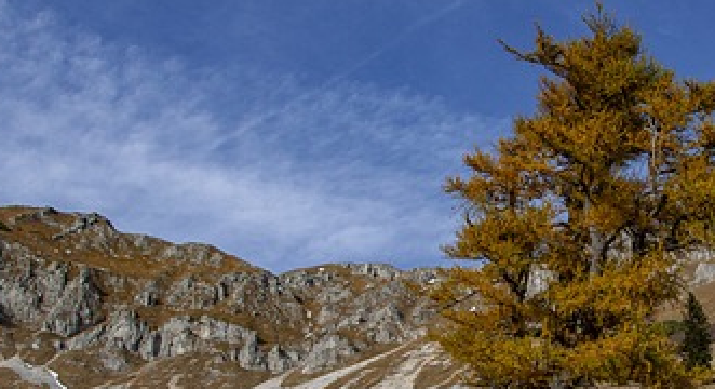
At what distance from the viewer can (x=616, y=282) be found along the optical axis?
59.8 feet

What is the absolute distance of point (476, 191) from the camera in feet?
72.7

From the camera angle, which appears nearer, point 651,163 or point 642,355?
point 642,355

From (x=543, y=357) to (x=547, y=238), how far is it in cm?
387

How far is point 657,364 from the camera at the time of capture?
18.0m

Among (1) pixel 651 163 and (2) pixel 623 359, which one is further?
(1) pixel 651 163

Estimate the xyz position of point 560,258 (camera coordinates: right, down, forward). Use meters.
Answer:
(5.48, 1.70, 20.93)

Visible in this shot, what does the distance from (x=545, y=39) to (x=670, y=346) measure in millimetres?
9323

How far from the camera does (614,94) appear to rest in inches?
845

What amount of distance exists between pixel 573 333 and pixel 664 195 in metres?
4.48

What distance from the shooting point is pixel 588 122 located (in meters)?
20.5

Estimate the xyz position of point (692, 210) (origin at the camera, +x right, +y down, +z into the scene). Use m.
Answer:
(8.77, 0.38, 19.92)

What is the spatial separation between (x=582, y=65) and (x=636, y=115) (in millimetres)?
2103

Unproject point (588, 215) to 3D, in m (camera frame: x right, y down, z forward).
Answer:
(6.04, 0.51, 20.26)

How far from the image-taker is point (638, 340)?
17.5 metres

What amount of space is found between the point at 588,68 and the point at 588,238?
4694mm

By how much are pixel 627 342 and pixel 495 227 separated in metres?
4.75

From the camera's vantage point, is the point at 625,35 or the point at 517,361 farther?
the point at 625,35

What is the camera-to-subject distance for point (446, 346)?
20.0m

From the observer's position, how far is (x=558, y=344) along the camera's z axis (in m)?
19.5

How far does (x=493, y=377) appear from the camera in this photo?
743 inches
